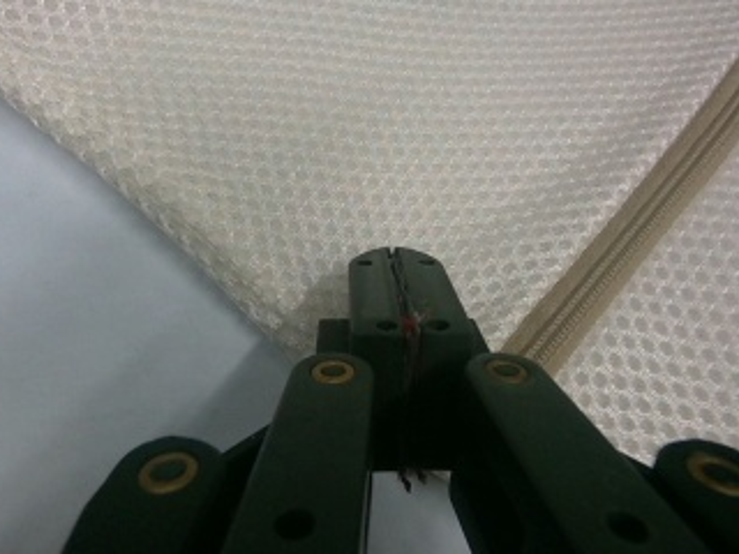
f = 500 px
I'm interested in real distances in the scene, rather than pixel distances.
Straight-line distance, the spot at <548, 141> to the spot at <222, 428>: 104 millimeters.
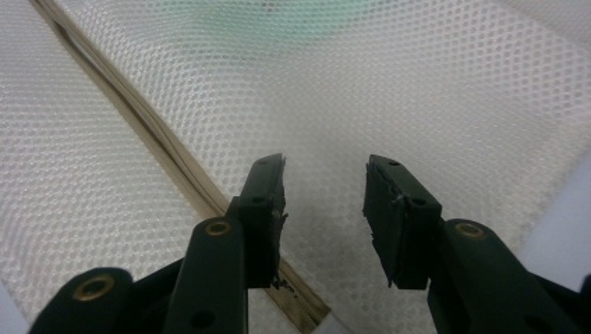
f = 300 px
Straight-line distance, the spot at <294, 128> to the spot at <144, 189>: 75 millimeters.
